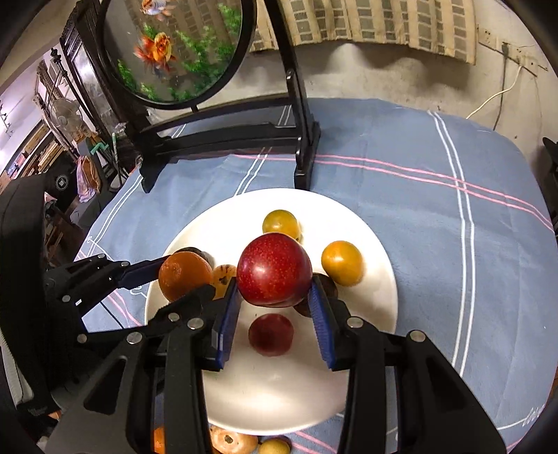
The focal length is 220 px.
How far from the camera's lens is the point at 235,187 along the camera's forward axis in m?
0.320

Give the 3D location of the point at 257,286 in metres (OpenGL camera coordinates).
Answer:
(-0.009, -0.028, -0.098)

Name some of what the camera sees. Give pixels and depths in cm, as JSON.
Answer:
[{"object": "orange", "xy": [185, 275], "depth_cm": 14.6}, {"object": "big red apple", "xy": [275, 269], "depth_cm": 9.9}, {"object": "blue tablecloth", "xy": [454, 245], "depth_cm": 16.9}]

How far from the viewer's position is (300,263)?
10.6cm

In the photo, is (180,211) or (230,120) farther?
(230,120)

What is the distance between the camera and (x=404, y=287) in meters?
0.172

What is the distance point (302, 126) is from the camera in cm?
26.2

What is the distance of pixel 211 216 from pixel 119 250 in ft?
0.723

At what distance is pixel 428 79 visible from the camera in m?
0.511

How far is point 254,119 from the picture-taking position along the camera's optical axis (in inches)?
16.56

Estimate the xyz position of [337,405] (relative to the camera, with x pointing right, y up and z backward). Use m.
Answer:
(0.045, -0.131, -0.114)

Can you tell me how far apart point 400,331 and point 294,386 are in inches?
4.14

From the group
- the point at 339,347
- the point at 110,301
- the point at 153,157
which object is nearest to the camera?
the point at 339,347

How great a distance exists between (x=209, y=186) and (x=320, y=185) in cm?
17.6

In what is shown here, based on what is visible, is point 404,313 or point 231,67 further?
point 231,67

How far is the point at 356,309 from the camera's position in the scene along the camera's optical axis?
0.171 m

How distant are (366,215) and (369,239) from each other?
0.159 ft

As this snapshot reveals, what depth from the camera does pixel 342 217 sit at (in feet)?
0.688
